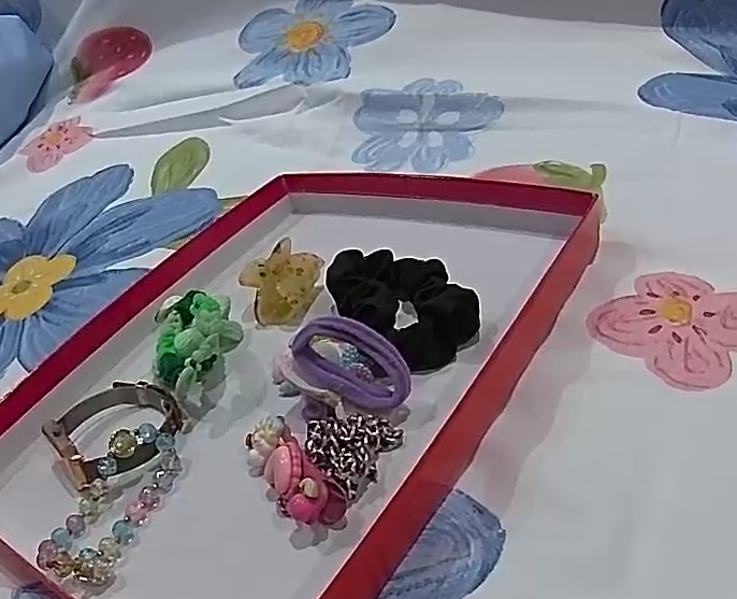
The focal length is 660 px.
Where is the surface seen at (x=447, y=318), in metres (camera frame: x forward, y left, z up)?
(0.277, -0.033, -0.008)

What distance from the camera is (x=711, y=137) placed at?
388mm

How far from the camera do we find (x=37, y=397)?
0.30 metres

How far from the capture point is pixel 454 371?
0.27 m

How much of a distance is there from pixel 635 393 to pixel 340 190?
237mm

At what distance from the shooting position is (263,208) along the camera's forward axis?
16.71 inches

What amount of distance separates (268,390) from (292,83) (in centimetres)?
33.0

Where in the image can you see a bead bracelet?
(111, 527)

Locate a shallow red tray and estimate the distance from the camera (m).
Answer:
(540,329), 0.271 m

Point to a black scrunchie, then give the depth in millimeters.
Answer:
[401,305], 307 millimeters

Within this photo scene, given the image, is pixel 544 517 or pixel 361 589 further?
pixel 544 517

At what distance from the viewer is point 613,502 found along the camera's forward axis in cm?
20.3

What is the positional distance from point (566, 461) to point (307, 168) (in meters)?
0.32

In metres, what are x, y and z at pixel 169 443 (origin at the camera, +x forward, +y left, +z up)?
(0.269, 0.085, -0.060)

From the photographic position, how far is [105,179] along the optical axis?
52.2cm

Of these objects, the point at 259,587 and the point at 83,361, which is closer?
the point at 259,587

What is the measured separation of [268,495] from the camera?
23.7 cm

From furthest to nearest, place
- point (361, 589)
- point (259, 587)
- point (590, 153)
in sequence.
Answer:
point (590, 153), point (259, 587), point (361, 589)

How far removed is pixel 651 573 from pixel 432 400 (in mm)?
112

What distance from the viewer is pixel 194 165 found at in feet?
1.67
